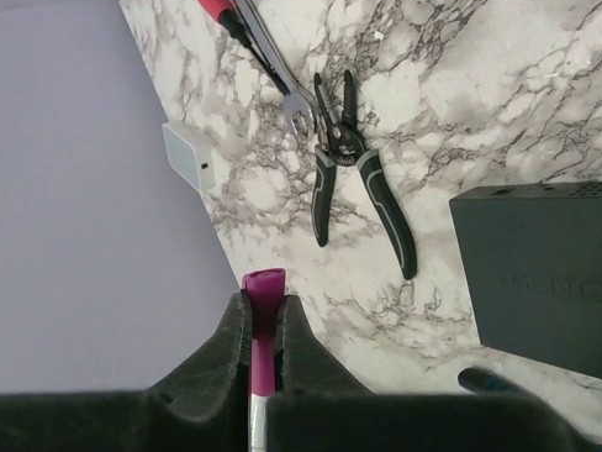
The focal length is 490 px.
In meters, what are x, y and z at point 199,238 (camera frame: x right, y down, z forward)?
(-0.160, 0.021, 0.759)

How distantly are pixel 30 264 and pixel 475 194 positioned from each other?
0.601 metres

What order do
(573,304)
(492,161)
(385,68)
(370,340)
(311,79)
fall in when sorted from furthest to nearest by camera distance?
1. (370,340)
2. (311,79)
3. (385,68)
4. (492,161)
5. (573,304)

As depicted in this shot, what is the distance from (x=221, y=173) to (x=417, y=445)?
61.8 centimetres

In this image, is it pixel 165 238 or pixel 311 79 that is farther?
pixel 165 238

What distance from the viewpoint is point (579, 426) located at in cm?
30.1

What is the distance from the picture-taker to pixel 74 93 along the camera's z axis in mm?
714

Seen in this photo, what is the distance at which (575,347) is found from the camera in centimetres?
25.5

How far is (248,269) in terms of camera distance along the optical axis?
67.9cm

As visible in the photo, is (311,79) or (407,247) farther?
(311,79)

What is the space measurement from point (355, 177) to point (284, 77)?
4.30 inches

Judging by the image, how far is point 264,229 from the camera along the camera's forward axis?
0.586 meters

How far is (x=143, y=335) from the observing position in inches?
27.52

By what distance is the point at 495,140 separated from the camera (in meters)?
0.280

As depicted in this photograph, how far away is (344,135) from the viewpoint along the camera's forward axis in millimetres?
378

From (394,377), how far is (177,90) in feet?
1.510

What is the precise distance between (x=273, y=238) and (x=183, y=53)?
0.835 ft

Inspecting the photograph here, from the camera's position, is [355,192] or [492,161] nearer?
[492,161]

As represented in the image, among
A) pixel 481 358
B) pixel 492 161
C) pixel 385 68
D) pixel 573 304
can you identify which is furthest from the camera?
pixel 481 358

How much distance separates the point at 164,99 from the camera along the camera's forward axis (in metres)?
0.705

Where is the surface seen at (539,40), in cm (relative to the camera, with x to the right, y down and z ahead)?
(11.7, -9.1, 24.0)

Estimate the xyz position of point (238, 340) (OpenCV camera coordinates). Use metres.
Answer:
(-0.013, 0.024, 0.102)

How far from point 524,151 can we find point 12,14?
2.420 feet
